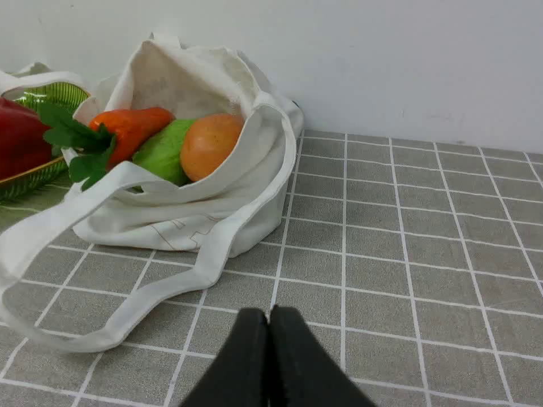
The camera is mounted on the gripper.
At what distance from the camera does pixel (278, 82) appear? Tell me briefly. Close to 55.8cm.
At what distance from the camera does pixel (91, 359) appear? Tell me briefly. Close to 29.9cm.
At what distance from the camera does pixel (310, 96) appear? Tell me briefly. Close to 56.6cm.
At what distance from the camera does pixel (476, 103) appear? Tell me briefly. Close to 55.4cm.
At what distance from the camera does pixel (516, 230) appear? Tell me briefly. Close to 45.3cm.
